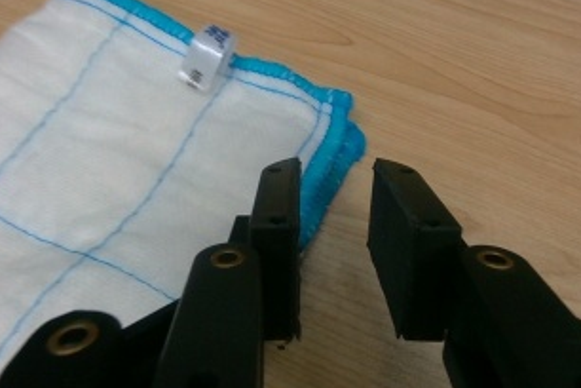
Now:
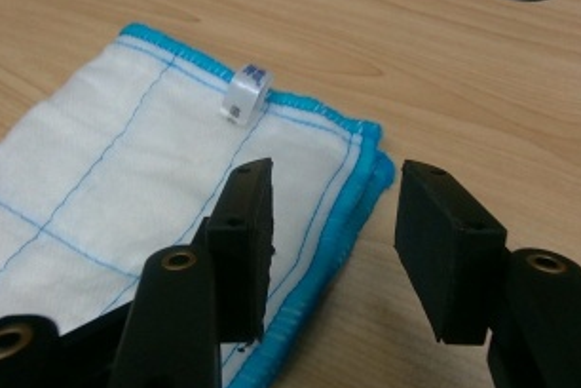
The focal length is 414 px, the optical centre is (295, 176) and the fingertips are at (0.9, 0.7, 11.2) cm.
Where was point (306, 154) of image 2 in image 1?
[274, 122]
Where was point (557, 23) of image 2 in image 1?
[525, 0]
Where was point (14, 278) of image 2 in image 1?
out of view
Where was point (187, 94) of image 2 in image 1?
[141, 55]
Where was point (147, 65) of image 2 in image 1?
[96, 22]
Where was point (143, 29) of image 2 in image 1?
out of view
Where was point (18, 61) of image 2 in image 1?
out of view
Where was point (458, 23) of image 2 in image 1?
out of view
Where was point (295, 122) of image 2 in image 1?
[261, 89]
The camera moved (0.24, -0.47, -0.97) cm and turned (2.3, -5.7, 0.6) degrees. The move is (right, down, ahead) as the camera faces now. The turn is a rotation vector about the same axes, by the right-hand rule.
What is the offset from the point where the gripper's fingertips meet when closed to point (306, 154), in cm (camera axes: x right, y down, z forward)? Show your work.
Same point in image 1: (274, 122)
Lens distortion: small
Without the rotation = (274, 122) rotated by (-2.3, 5.7, -0.6) degrees = (315, 139)
Disparity in y = 139 − 154 = -15 px
Pixels from centre = 139 − 176 = -37 px
Depth = (focal length × move down − pixels from centre × move ahead) ÷ disparity = (414 × (-0.47) − (-37) × (-0.97)) ÷ (-15) = (-194.58 − 35.89) ÷ (-15) = -230.47 ÷ (-15) = 15.4 cm
Right of the camera = (x − centre x) × depth ÷ focal length = (306 − 295) × 15.4 ÷ 414 = 0.4 cm
Down from the camera = (y − centre y) × depth ÷ focal length = (154 − 176) × 15.4 ÷ 414 = -0.8 cm
From the fingertips = (right, down, depth) − fingertips = (0.4, -0.8, 15.4) − (0.9, 0.7, 11.2) = (-0.5, -1.5, 4.2) cm
Is that point where the fingertips would close? no
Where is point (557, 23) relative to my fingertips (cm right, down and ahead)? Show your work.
Same point in image 1: (525, 0)
Lens distortion: small
Without the rotation = (525, 0) rotated by (-2.3, 5.7, -0.6) degrees = (576, 6)
Disparity in x = 576 − 557 = 19 px
Pixels from centre = 576 − 295 = 281 px
Depth = (focal length × move right − pixels from centre × move ahead) ÷ disparity = (414 × 0.24 − 281 × (-0.97)) ÷ 19 = (99.36 − (-272.57)) ÷ 19 = 371.93 ÷ 19 = 19.6 cm
Right of the camera = (x − centre x) × depth ÷ focal length = (557 − 295) × 19.6 ÷ 414 = 12.4 cm
Down from the camera = (y − centre y) × depth ÷ focal length = (23 − 176) × 19.6 ÷ 414 = -7.2 cm
From the fingertips = (right, down, depth) − fingertips = (12.4, -7.2, 19.6) − (0.9, 0.7, 11.2) = (11.5, -7.9, 8.4) cm
Is that point where the fingertips would close? no
